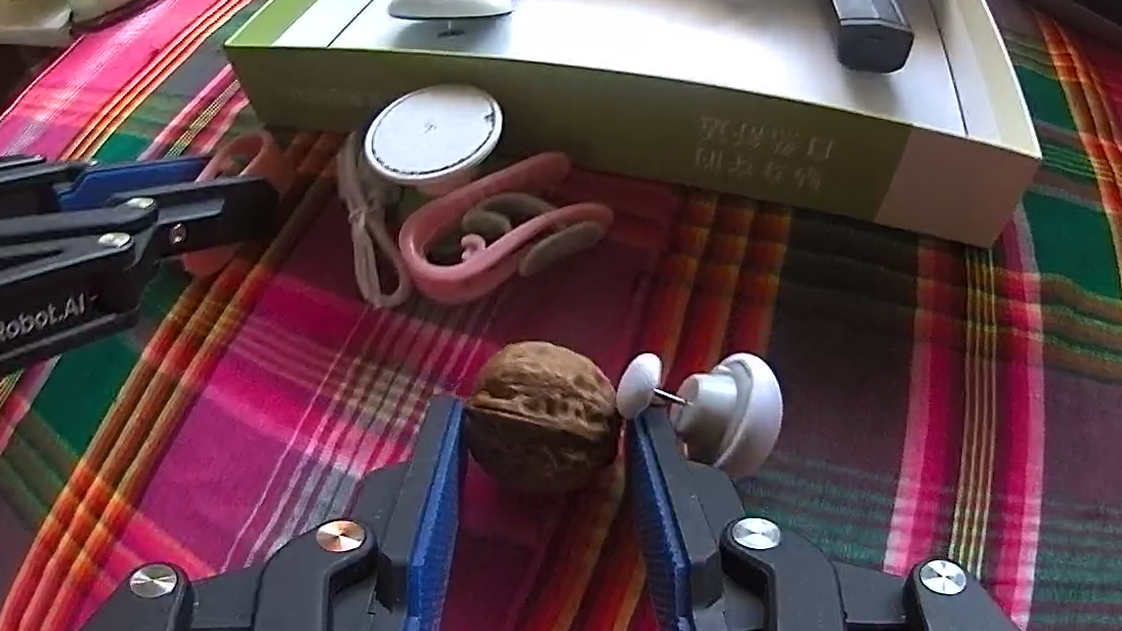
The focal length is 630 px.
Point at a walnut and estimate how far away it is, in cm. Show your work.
Location: (543, 431)
Edge pixels: (466, 417), (619, 417)
Size in pixels = 619 - 466 = 153 px
Actual size ≈ 2.8 cm
Distance = focal length * actual size / size in pixels = 630 * 2.8 / 153 = 11.5 cm
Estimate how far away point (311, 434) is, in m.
0.138
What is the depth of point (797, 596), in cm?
6.4
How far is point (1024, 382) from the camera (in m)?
0.120
